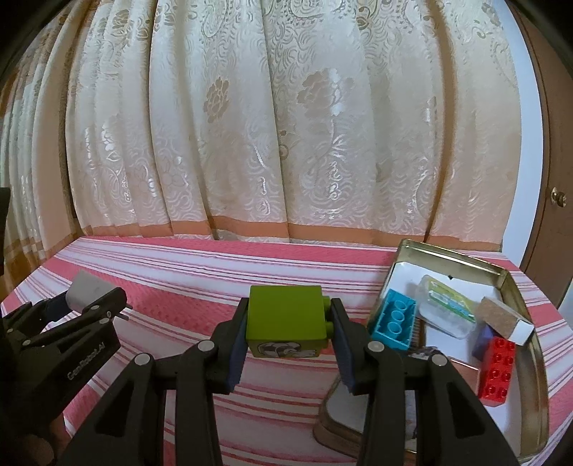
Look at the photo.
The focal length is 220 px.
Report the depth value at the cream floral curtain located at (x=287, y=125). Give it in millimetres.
322

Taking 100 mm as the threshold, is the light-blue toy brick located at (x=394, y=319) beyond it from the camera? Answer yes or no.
Yes

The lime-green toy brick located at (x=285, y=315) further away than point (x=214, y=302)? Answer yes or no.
No

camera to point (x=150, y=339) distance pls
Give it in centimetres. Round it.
19

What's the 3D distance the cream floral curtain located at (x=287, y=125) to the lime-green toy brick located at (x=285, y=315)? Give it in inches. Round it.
13

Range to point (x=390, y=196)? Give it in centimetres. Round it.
36

